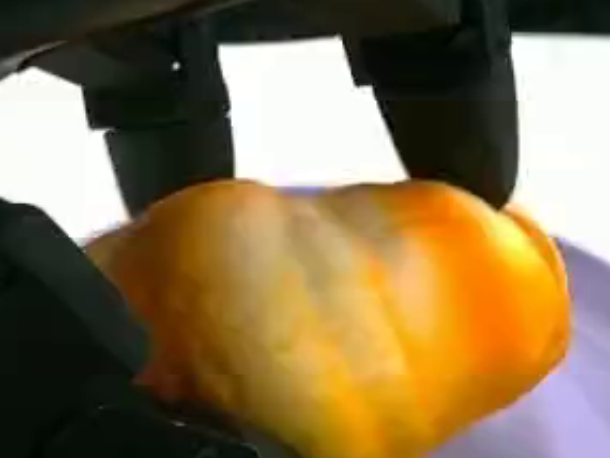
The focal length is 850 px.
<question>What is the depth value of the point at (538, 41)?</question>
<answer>535 millimetres</answer>
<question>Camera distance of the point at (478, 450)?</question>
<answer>230 millimetres</answer>
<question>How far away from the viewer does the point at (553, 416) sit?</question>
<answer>241 millimetres</answer>
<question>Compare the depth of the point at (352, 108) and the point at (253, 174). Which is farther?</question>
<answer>the point at (352, 108)</answer>
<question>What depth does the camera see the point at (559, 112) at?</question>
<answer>436 millimetres</answer>
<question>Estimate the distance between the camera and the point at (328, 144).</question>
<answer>387 millimetres</answer>
